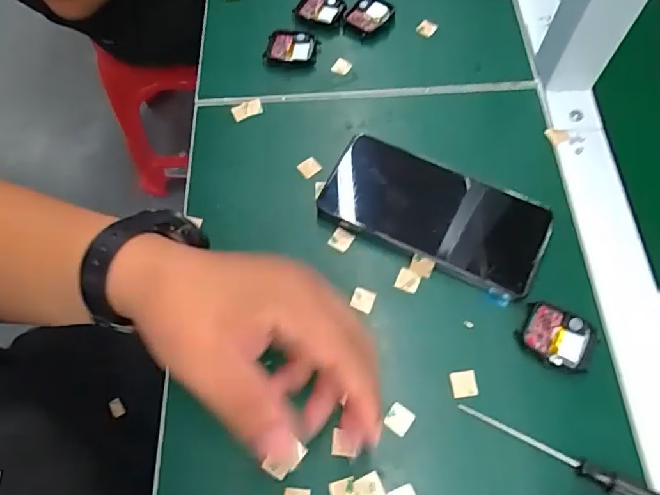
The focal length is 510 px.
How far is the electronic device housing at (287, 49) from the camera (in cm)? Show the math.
Opposite edges: (265, 49), (316, 49)
Actual size ~ 4.7 cm
Apparent size = 316 - 265 = 51 px
Distance from the camera = focal length * actual size / apparent size = 510 * 4.7 / 51 = 47.0 cm
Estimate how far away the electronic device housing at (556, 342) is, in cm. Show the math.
Opposite edges: (521, 325), (590, 355)
Actual size ~ 5.0 cm
Apparent size = sqrt((590 - 521)**2 + (355 - 325)**2) = 75 px
Distance from the camera = focal length * actual size / apparent size = 510 * 5.0 / 75 = 34.0 cm
